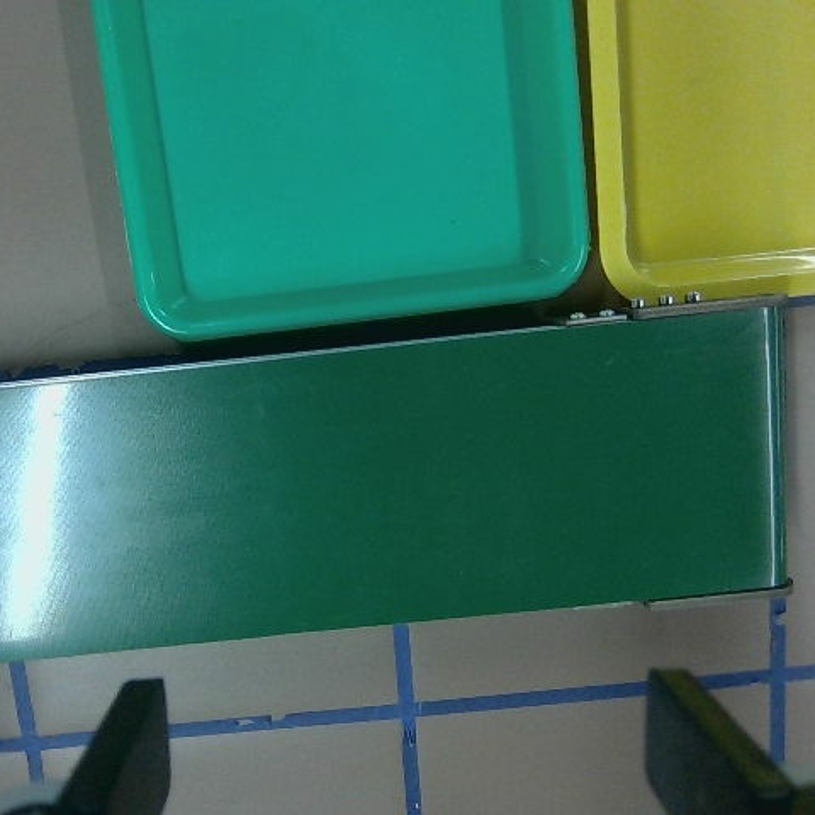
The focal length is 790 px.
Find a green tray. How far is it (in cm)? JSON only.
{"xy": [352, 160], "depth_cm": 45.1}
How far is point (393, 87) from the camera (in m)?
0.445
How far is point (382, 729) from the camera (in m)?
0.510
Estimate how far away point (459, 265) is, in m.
0.461
